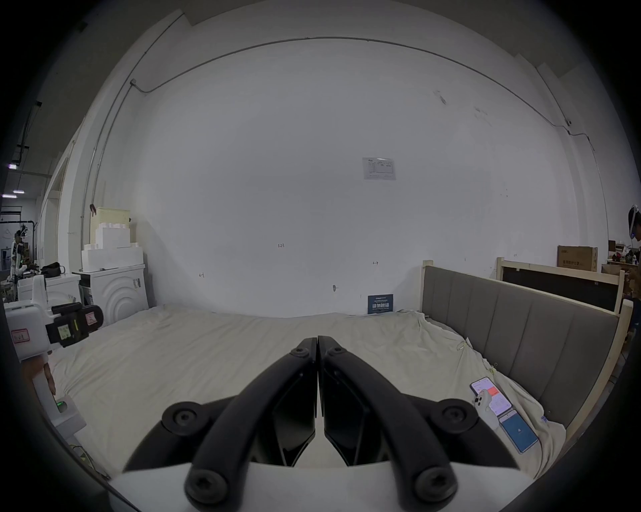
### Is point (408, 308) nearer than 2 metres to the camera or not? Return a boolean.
True

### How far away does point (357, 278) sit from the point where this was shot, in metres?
The camera is 1.213 metres from point (357, 278).

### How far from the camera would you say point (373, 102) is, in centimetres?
The depth is 112.2 centimetres.

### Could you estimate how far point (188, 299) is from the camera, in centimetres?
Point (188, 299) sits about 126.2 centimetres away.

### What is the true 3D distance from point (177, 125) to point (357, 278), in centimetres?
The distance is about 214.5 centimetres.

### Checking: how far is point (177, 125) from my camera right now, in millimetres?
Close to 1180 millimetres.

